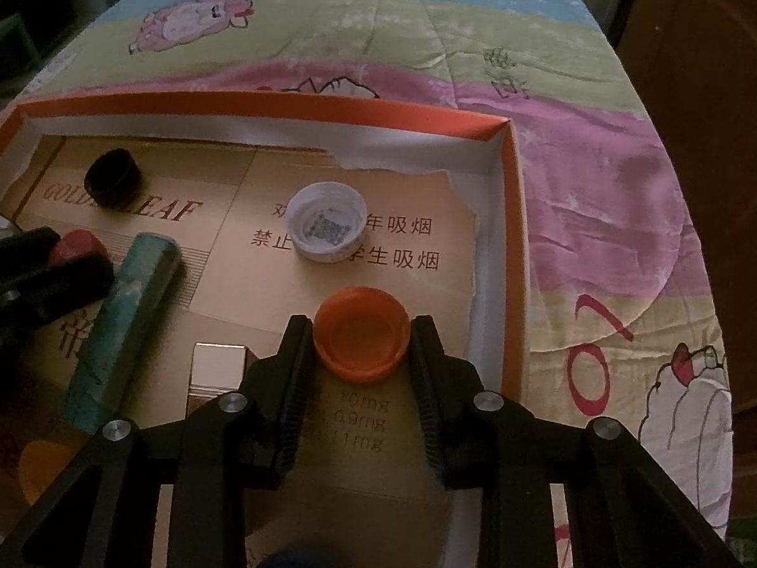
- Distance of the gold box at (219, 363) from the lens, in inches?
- about 4.1 inches
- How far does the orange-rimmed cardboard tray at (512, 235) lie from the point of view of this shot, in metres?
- about 0.123 metres
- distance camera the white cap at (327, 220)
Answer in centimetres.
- about 14.6 centimetres
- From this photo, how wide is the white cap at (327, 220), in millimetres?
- about 31 millimetres
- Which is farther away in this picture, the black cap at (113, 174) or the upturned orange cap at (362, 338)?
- the black cap
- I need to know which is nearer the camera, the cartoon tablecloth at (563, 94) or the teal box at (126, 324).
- the teal box
